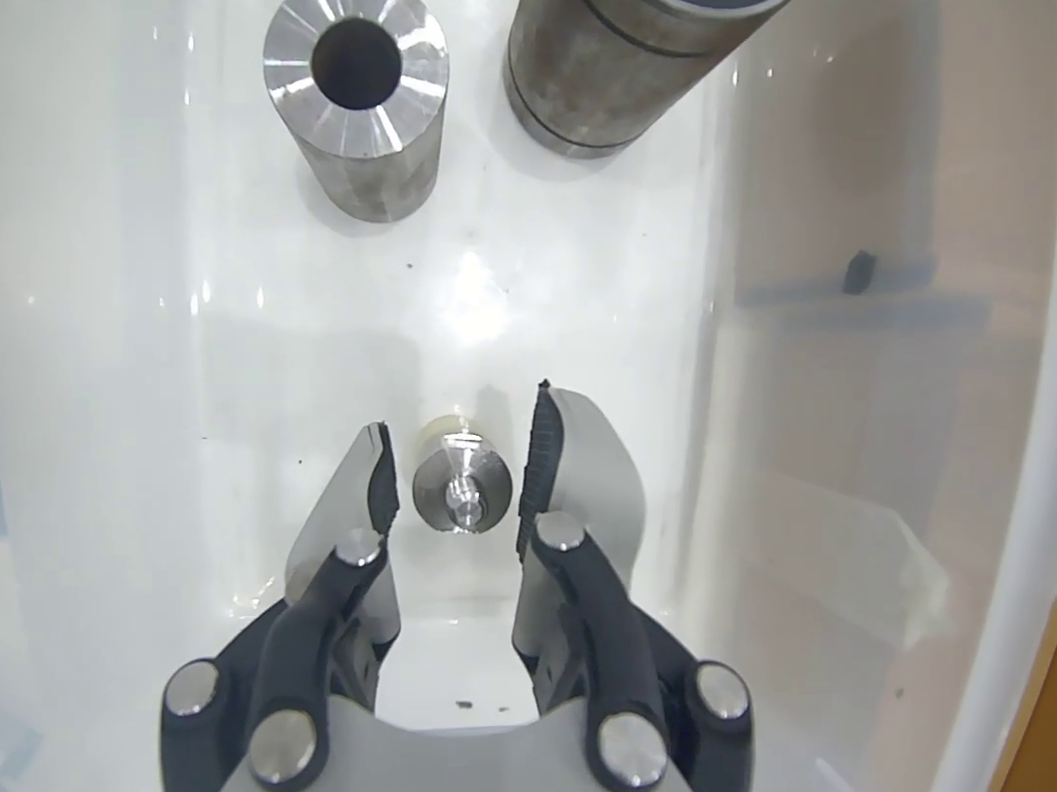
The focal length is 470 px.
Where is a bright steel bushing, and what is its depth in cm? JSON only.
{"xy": [357, 114], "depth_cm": 9.4}
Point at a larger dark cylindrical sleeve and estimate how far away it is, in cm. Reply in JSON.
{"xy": [640, 37], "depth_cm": 8.6}
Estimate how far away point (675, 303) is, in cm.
15.9
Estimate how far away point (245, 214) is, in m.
0.138
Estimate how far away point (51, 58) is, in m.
0.089
